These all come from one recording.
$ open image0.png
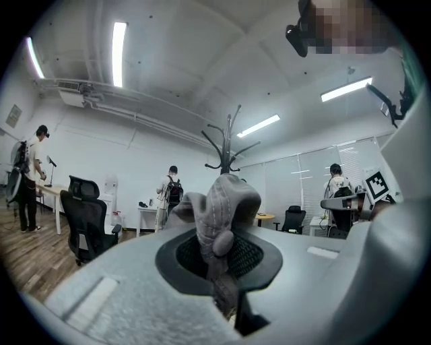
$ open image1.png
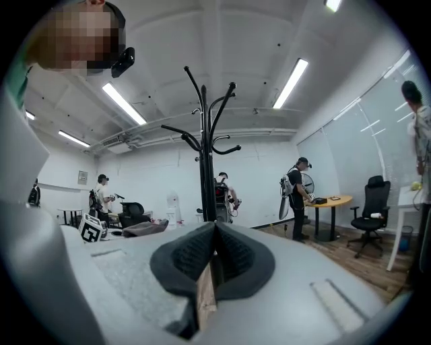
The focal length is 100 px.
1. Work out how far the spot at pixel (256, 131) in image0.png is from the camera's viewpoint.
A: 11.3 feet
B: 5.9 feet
A
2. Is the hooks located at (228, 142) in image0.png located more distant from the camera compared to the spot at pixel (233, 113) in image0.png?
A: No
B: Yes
A
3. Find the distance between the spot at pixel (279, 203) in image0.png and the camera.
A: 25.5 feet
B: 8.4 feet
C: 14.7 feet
B
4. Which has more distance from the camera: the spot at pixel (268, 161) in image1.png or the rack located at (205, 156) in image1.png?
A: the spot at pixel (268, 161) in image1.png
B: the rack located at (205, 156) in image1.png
A
